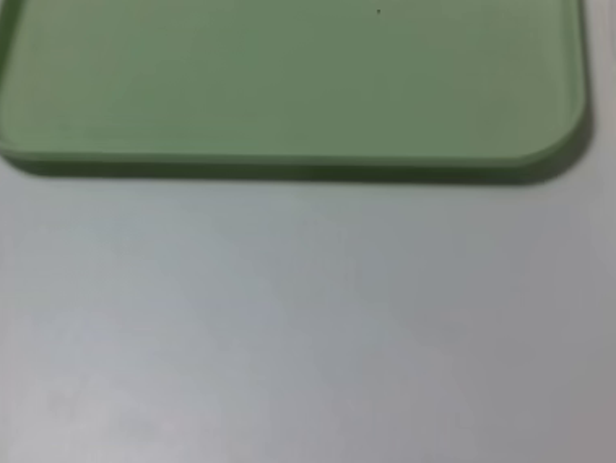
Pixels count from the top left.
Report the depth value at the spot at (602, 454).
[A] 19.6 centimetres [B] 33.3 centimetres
[B]
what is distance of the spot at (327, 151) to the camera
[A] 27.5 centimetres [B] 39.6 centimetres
[B]
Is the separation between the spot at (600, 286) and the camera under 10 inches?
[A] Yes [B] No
[B]
